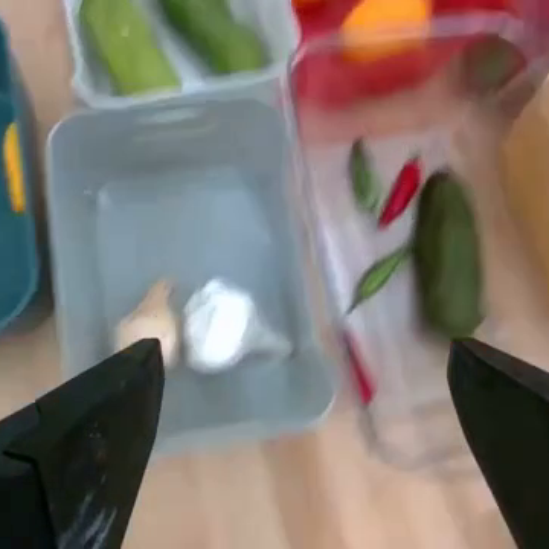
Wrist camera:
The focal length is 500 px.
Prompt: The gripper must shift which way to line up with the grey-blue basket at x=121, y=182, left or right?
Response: Left.

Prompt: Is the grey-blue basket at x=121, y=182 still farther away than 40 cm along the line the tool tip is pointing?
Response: No.

